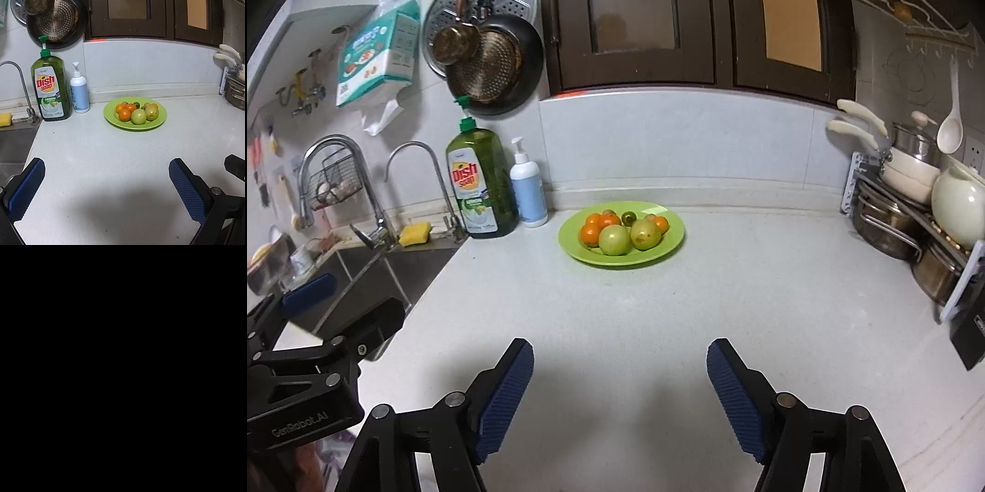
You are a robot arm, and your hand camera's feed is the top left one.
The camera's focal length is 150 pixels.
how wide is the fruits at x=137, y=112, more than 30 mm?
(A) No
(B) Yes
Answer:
B
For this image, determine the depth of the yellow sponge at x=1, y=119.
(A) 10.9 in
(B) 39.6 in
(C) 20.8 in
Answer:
C
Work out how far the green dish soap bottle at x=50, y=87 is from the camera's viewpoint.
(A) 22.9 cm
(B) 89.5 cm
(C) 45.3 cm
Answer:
C
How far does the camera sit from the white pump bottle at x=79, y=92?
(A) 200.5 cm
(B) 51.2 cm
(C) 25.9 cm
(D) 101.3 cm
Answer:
B
